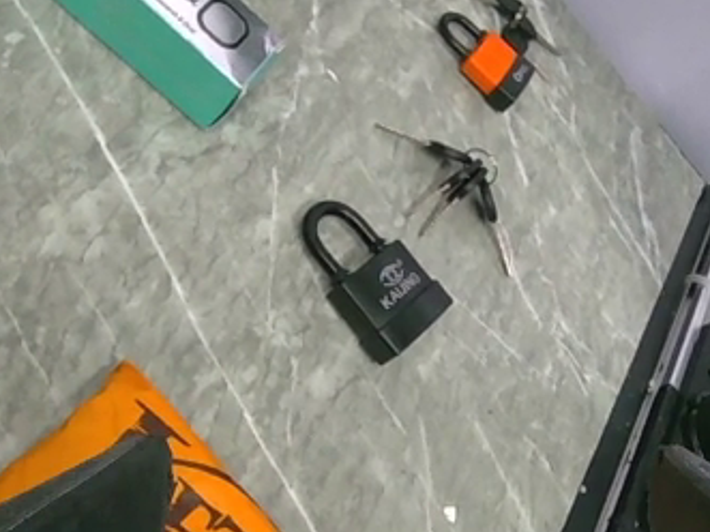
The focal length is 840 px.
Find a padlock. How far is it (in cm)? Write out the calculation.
Location: (389, 301)
Edge pixels: (308, 213), (419, 335)
Apparent span = √((419 − 308)² + (335 − 213)²) = 165 px
Actual span ≈ 8.6 cm
Distance = focal length × actual span / apparent span = 840 × 8.6 / 165 = 43.8 cm
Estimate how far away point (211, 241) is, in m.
0.413
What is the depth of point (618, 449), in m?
0.562
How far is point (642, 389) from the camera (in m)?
0.596
